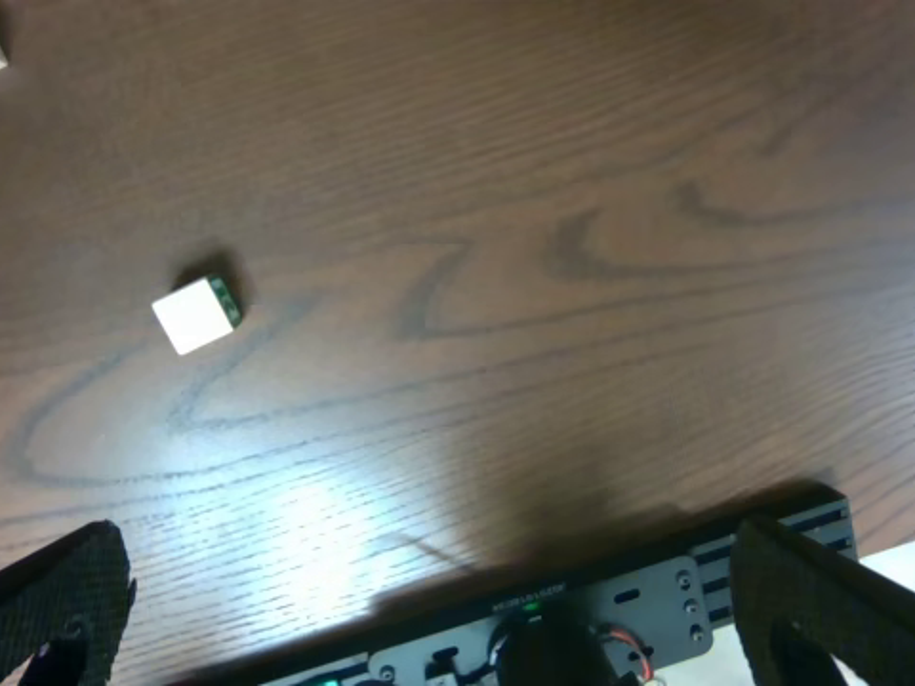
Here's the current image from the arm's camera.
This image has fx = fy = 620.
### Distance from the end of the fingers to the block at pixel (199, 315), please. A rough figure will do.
24cm

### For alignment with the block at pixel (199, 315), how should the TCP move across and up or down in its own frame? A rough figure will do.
left by 11cm, then down by 5cm

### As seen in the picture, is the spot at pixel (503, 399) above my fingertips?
yes

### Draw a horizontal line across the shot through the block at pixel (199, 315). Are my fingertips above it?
no

